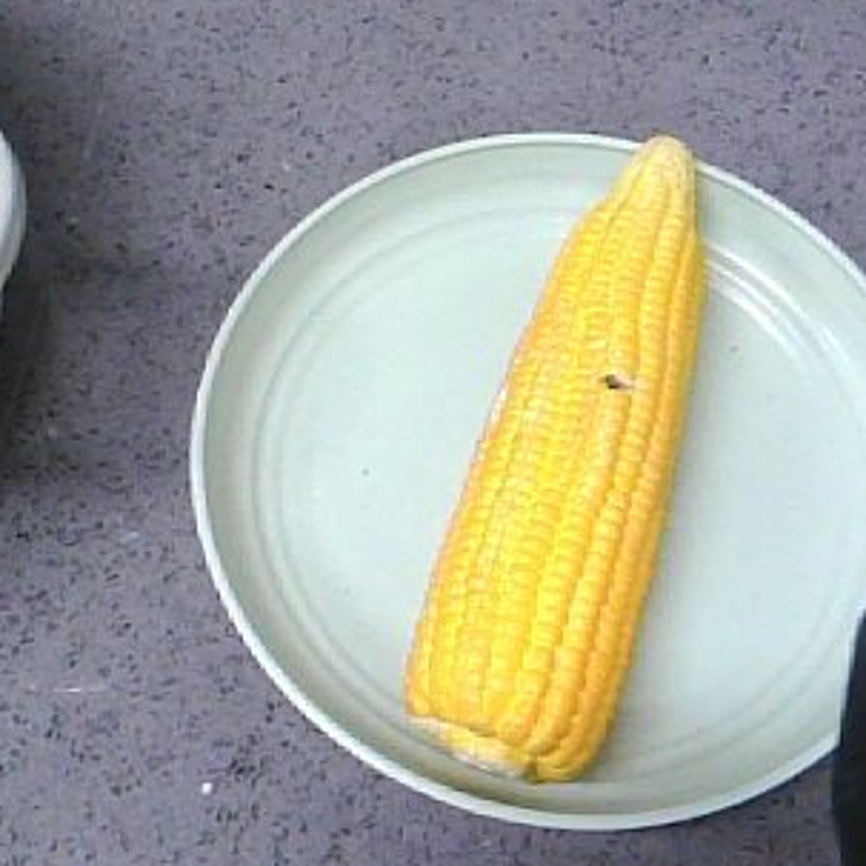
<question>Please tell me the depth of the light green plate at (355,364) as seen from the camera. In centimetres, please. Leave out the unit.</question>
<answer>39.8</answer>
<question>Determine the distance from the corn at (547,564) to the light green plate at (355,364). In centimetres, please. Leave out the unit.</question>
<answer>9.5</answer>
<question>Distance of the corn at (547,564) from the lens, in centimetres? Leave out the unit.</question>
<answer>32.9</answer>
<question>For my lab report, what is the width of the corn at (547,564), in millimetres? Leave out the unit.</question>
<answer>46</answer>
